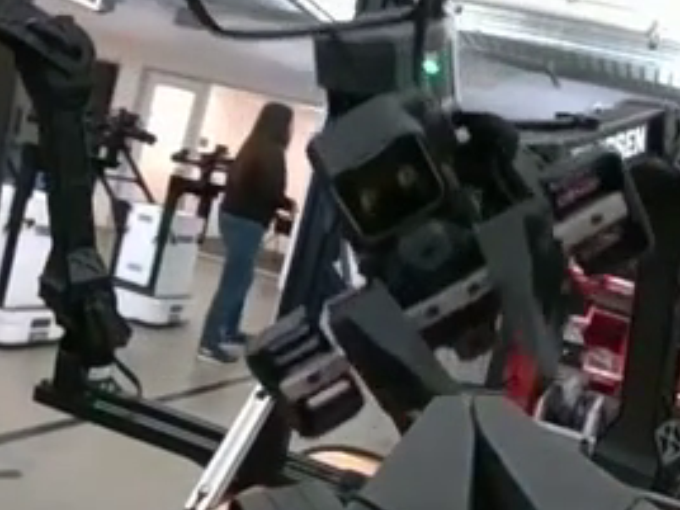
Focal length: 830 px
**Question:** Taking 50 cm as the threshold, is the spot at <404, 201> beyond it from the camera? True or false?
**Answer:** False

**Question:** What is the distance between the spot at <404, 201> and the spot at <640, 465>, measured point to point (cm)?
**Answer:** 48.4 cm

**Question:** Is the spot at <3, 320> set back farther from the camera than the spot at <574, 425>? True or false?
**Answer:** True

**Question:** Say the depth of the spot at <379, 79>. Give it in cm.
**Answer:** 39.7 cm

